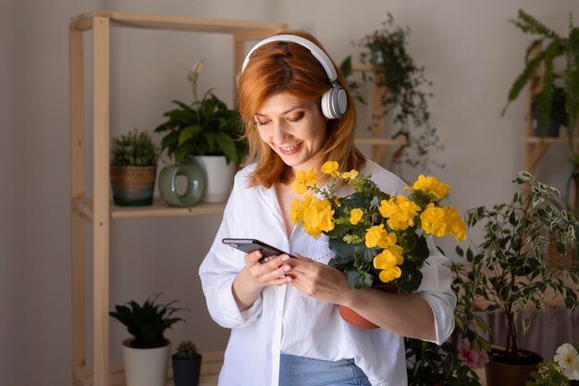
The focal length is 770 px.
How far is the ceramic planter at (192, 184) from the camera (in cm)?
239.5
